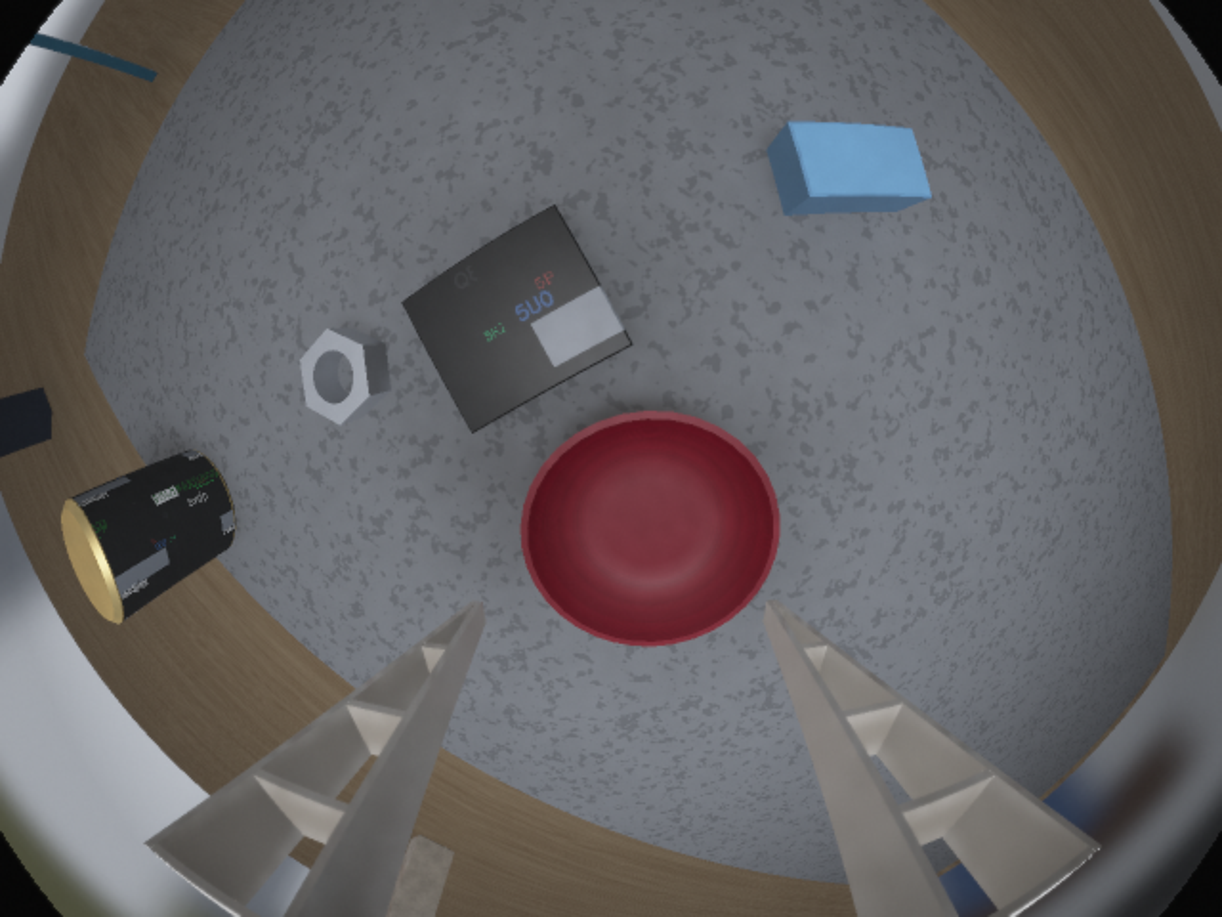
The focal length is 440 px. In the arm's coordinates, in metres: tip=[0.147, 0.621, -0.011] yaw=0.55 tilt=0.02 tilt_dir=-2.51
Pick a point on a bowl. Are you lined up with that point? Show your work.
Bowl: pixel (650, 528)
Spot straight below the gripper: (626, 520)
Error right in the image ≈ 0.010 m
Error up in the image ≈ -0.004 m
Image right, in the arm's axes = (cos(yaw), sin(yaw)) = (cos(0.55), sin(0.55)) = (0.853, 0.523)
Image up, in the arm's axes = (-sin(yaw), cos(yaw)) = (-0.523, 0.853)
Move = error right · image right + error up · image up = 0.010 · (0.853, 0.523) + (-0.004) · (-0.523, 0.853) = (0.011, 0.002) m
Target = tip + move = (0.147, 0.621) + (0.011, 0.002) = (0.158, 0.623) m
Length of the move = √(0.011² + 0.002²) = 0.011 m
Lined up (within 0.02 m)? 0.011 < 0.02, so yes
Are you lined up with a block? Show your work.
Block: pixel (846, 169)
Spot straight below the gripper: (626, 520)
Error right in the image ≈ 0.088 m
Error up in the image ≈ 0.150 m
Image right, in the arm's axes = (cos(yaw), sin(yaw)) = (cos(0.55), sin(0.55)) = (0.853, 0.523)
Image up, in the arm's axes = (-sin(yaw), cos(yaw)) = (-0.523, 0.853)
Move = error right · image right + error up · image up = 0.088 · (0.853, 0.523) + 0.150 · (-0.523, 0.853) = (-0.003, 0.174) m
Target = tip + move = (0.147, 0.621) + (-0.003, 0.174) = (0.144, 0.795) m
Length of the move = √((-0.003)² + 0.174²) = 0.174 m
Lined up (within 0.02 m)? 0.174 ≥ 0.02, so no
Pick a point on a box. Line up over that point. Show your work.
Box: pixel (516, 319)
Spot straight below the gripper: (626, 520)
Error right in the image ≈ -0.041 m
Error up in the image ≈ 0.088 m
Image right, in the arm's axes = (cos(yaw), sin(yaw)) = (cos(0.55), sin(0.55)) = (0.853, 0.523)
Image up, in the arm's axes = (-sin(yaw), cos(yaw)) = (-0.523, 0.853)
Move = error right · image right + error up · image up = -0.041 · (0.853, 0.523) + 0.088 · (-0.523, 0.853) = (-0.081, 0.054) m
Target = tip + move = (0.147, 0.621) + (-0.081, 0.054) = (0.066, 0.675) m
Length of the move = √((-0.081)² + 0.054²) = 0.097 m
Already lined up (within 0.02 m)? 0.097 ≥ 0.02, so no
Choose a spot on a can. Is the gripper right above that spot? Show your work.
Can: pixel (147, 532)
Spot straight below the gripper: (626, 520)
Error right in the image ≈ -0.249 m
Error up in the image ≈ 0.009 m (measured parallel to the ground, though from here the point appears below the landing spot)
Image right, in the arm's axes = (cos(yaw), sin(yaw)) = (cos(0.55), sin(0.55)) = (0.853, 0.523)
Image up, in the arm's axes = (-sin(yaw), cos(yaw)) = (-0.523, 0.853)
Move = error right · image right + error up · image up = -0.249 · (0.853, 0.523) + 0.009 · (-0.523, 0.853) = (-0.217, -0.123) m
Target = tip + move = (0.147, 0.621) + (-0.217, -0.123) = (-0.070, 0.498) m
Length of the move = √((-0.217)² + (-0.123)²) = 0.249 m
Lined up (within 0.02 m)? 0.249 ≥ 0.02, so no
